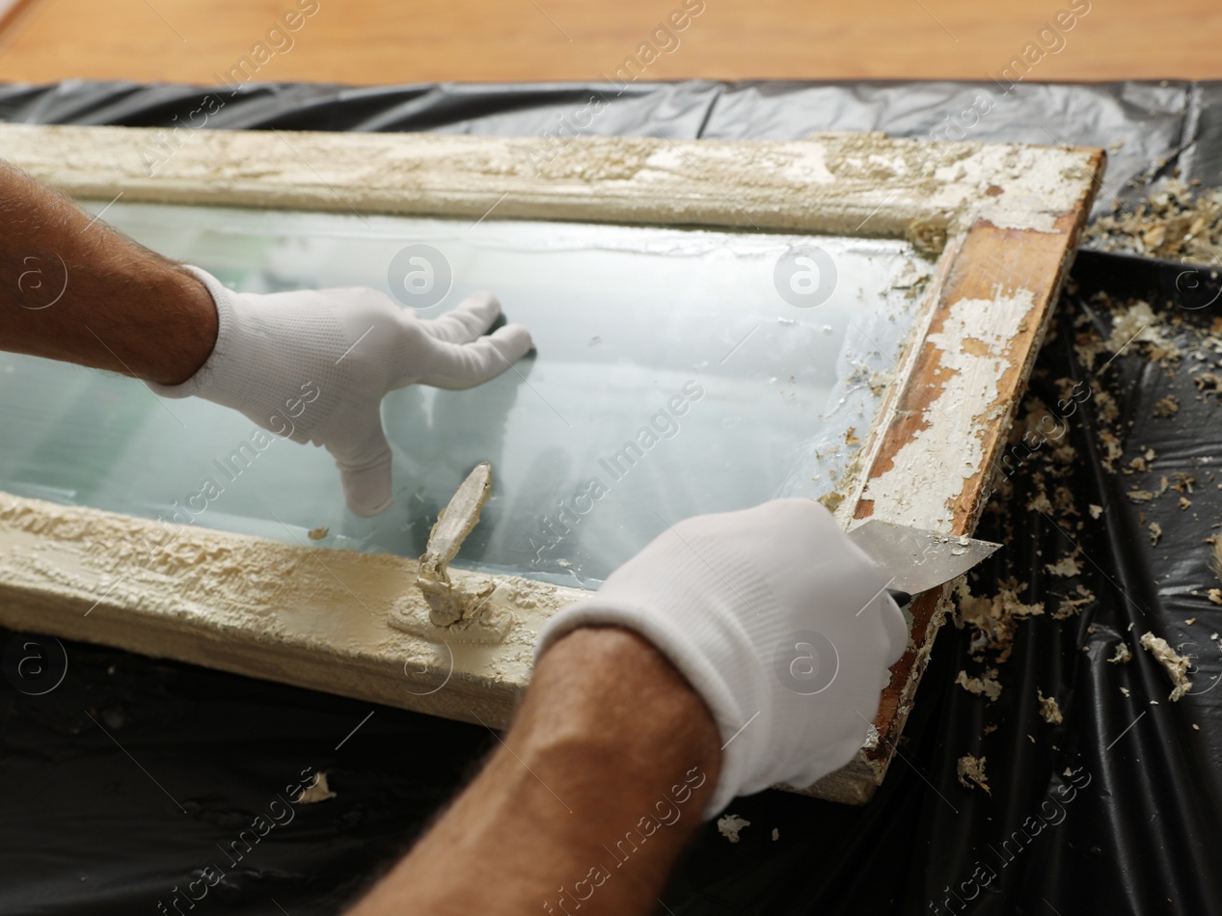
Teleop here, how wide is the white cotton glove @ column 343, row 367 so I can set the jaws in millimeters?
about 116 mm
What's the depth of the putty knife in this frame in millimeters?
about 504 mm
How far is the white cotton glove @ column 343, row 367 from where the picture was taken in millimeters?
about 603 mm
